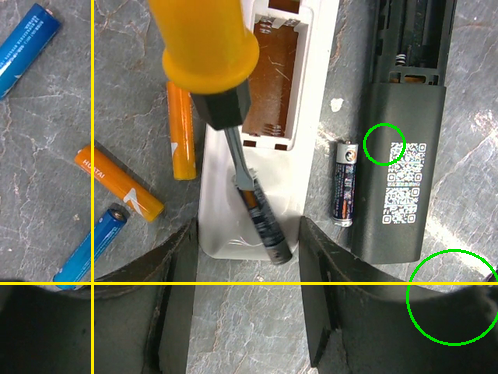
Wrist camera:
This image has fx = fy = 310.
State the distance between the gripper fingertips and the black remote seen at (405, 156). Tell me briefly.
I'd put it at 8.3 cm.

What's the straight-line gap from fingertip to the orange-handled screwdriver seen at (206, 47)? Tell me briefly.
It measures 10.7 cm.

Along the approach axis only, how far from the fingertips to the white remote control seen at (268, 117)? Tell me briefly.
The white remote control seen at (268, 117): 2.9 cm.

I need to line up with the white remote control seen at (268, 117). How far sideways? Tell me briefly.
It's 0.9 cm right.

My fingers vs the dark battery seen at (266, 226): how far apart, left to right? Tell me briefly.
About 0.8 cm right.

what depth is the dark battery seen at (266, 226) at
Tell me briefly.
Looks like 13.4 cm.

